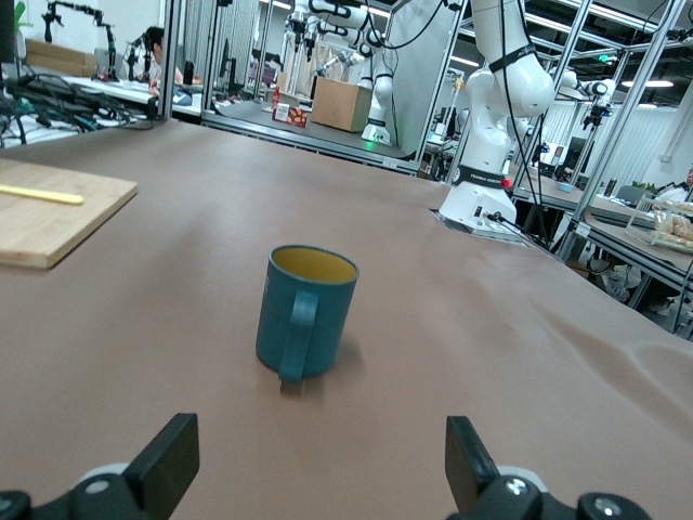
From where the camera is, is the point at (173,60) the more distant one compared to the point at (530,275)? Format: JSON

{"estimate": true}

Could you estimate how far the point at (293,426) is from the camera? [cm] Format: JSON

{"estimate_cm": 31.3}

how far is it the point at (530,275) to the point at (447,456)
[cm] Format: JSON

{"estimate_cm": 76.3}

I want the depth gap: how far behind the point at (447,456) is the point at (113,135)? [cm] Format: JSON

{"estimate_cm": 97.9}

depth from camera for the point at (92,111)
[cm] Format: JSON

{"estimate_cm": 126.7}

